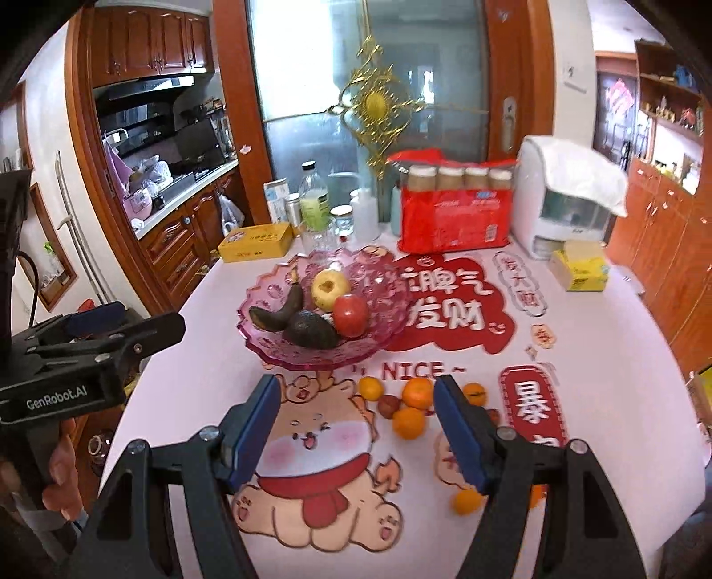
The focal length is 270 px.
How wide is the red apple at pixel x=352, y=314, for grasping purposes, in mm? My estimate is 54 mm.
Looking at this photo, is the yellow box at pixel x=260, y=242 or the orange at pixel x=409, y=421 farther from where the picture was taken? Farther: the yellow box
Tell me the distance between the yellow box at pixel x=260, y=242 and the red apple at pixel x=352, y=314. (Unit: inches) Looks like 14.2 in.
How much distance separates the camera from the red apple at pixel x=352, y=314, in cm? Maybe 39.6 cm.
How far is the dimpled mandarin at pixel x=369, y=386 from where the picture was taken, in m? Somewhere near 0.346 m.
